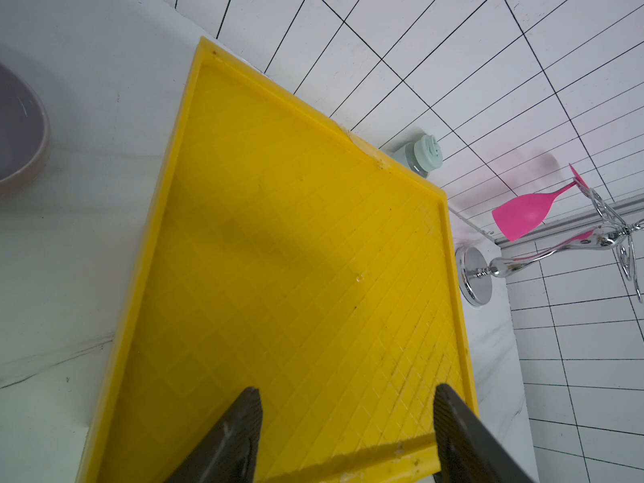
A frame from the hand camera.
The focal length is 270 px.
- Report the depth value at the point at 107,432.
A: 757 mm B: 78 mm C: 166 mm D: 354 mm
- B
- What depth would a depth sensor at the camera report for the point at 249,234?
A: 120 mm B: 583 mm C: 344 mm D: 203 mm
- A
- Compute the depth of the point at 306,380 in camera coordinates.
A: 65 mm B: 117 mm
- B
